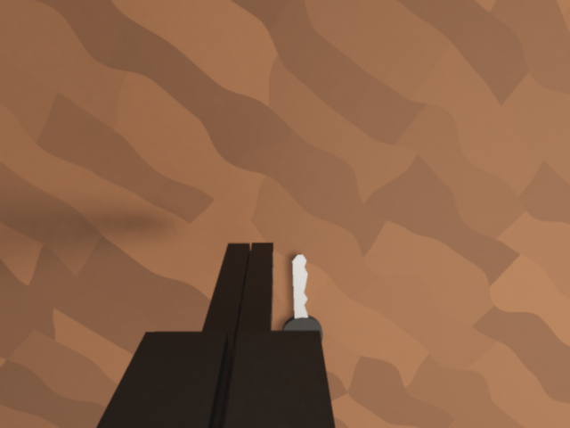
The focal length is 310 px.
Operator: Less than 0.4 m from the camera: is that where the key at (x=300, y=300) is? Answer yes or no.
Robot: yes
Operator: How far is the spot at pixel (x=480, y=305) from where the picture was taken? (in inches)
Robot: 6.3 in, roughly.
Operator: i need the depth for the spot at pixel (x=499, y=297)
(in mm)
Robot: About 159 mm.
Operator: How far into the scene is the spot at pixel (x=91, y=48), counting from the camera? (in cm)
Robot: 12.7 cm or so.
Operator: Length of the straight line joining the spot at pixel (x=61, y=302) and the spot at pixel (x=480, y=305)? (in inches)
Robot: I'd say 8.2 in.
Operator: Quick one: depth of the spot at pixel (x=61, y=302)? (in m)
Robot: 0.152 m or so.
